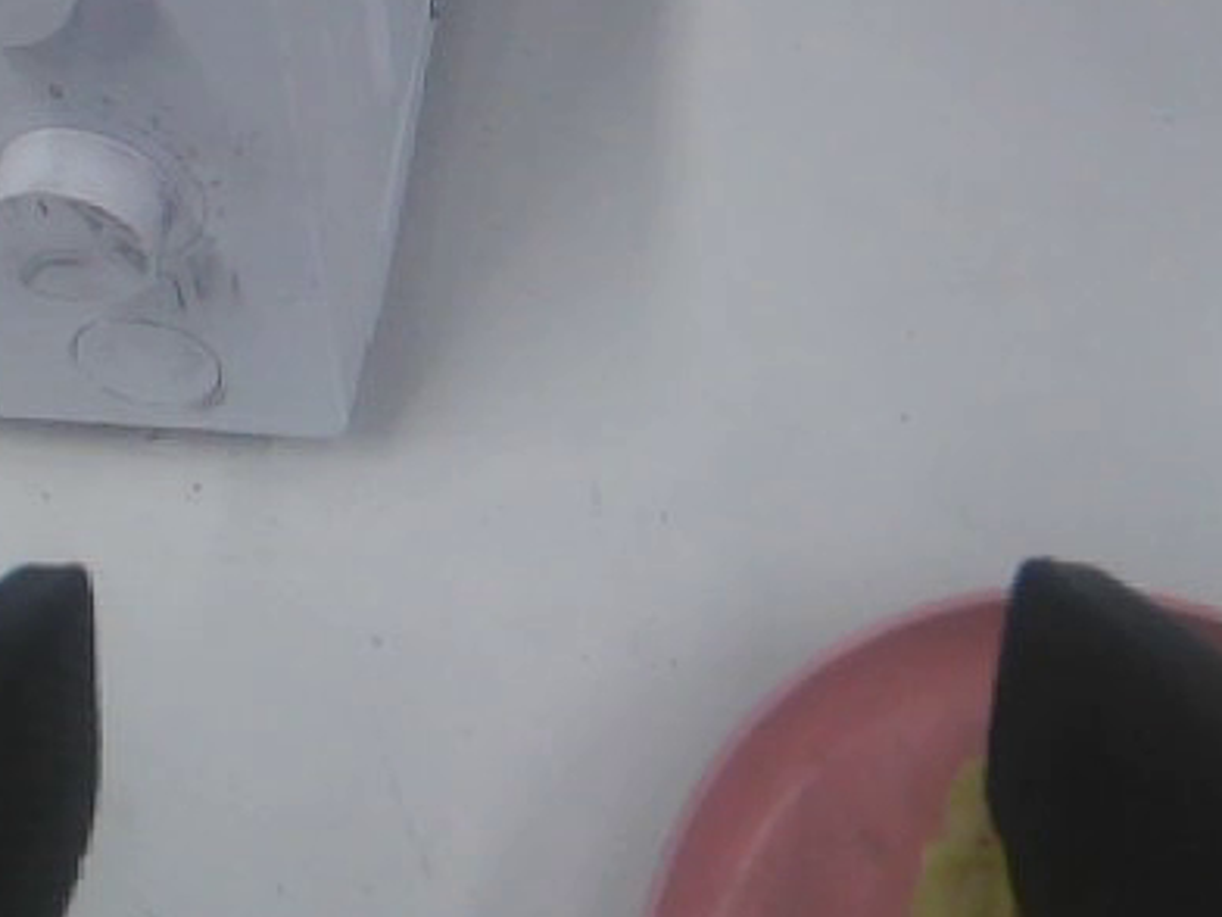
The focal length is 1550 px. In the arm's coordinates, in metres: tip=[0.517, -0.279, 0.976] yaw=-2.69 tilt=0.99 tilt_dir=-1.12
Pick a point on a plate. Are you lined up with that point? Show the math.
Plate: pixel (805, 846)
Spot straight below the gripper: below the picture
Offset right in the picture ≈ 0.064 m
Offset up in the picture ≈ 0.056 m
Picture right, in the arm's axes = (cos(yaw), sin(yaw)) = (cos(-2.69), sin(-2.69)) = (-0.900, -0.436)
Picture up, in the arm's axes = (-sin(yaw), cos(yaw)) = (0.436, -0.900)
Move = offset right * picture right + offset up * picture up = 0.064 * (-0.900, -0.436) + 0.056 * (0.436, -0.900) = (-0.033, -0.078) m
Target = tip + move = (0.517, -0.279) + (-0.033, -0.078) = (0.484, -0.357) m
Length of the move = sqrt((-0.033)^2 + (-0.078)^2) = 0.085 m
Lined up (within 0.02 m)? 0.085 >= 0.02, so no
